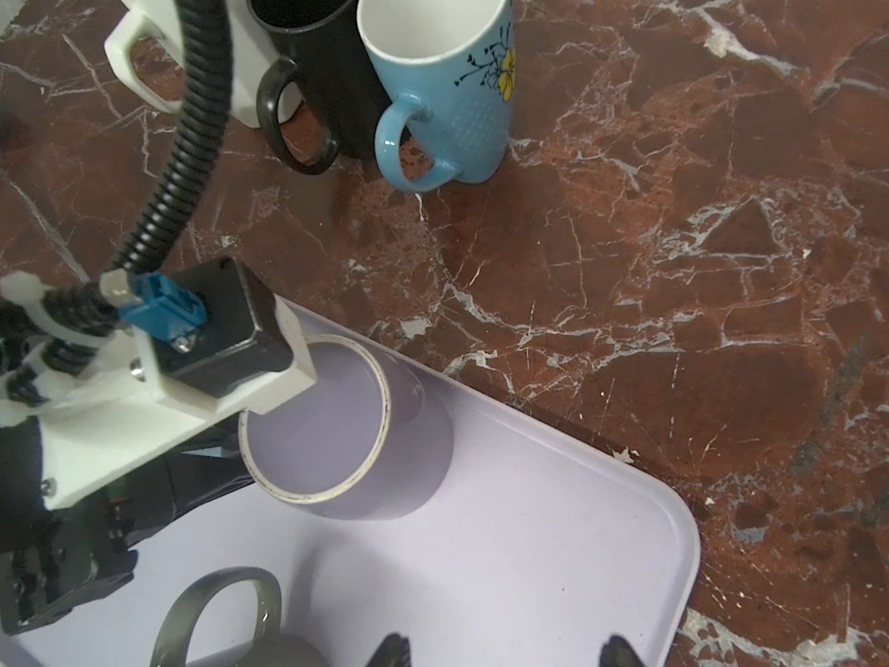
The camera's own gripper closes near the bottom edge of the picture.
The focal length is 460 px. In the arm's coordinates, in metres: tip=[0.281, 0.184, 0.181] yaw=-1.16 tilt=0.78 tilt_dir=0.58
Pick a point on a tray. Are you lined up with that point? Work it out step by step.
Tray: pixel (548, 551)
Spot straight below the gripper: (543, 586)
Gap right in the picture ≈ 0.003 m
Gap up in the picture ≈ 0.018 m
Picture right, in the arm's axes = (cos(yaw), sin(yaw)) = (cos(-1.16), sin(-1.16)) = (0.399, -0.917)
Picture up, in the arm's axes = (-sin(yaw), cos(yaw)) = (0.917, 0.399)
Move = gap right × picture right + gap up × picture up = 0.003 × (0.399, -0.917) + 0.018 × (0.917, 0.399) = (0.018, 0.004) m
Target = tip + move = (0.281, 0.184) + (0.018, 0.004) = (0.299, 0.188) m
Length of the move = √(0.018² + 0.004²) = 0.018 m
Lined up (within 0.02 m)? 0.018 < 0.02, so yes
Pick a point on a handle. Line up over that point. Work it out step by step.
Handle: pixel (409, 108)
Spot straight below the gripper: (543, 586)
Gap right in the picture ≈ -0.060 m
Gap up in the picture ≈ 0.236 m
Picture right, in the arm's axes = (cos(yaw), sin(yaw)) = (cos(-1.16), sin(-1.16)) = (0.399, -0.917)
Picture up, in the arm's axes = (-sin(yaw), cos(yaw)) = (0.917, 0.399)
Move = gap right × picture right + gap up × picture up = -0.060 × (0.399, -0.917) + 0.236 × (0.917, 0.399) = (0.192, 0.149) m
Target = tip + move = (0.281, 0.184) + (0.192, 0.149) = (0.473, 0.333) m
Length of the move = √(0.192² + 0.149²) = 0.243 m
Lined up already (within 0.02 m)? 0.243 ≥ 0.02, so no
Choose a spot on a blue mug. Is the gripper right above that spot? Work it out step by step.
Blue mug: pixel (436, 35)
Spot straight below the gripper: (543, 586)
Gap right in the picture ≈ -0.050 m
Gap up in the picture ≈ 0.303 m
Picture right, in the arm's axes = (cos(yaw), sin(yaw)) = (cos(-1.16), sin(-1.16)) = (0.399, -0.917)
Picture up, in the arm's axes = (-sin(yaw), cos(yaw)) = (0.917, 0.399)
Move = gap right × picture right + gap up × picture up = -0.050 × (0.399, -0.917) + 0.303 × (0.917, 0.399) = (0.258, 0.167) m
Target = tip + move = (0.281, 0.184) + (0.258, 0.167) = (0.539, 0.351) m
Length of the move = √(0.258² + 0.167²) = 0.307 m
Lined up (within 0.02 m)? 0.307 ≥ 0.02, so no
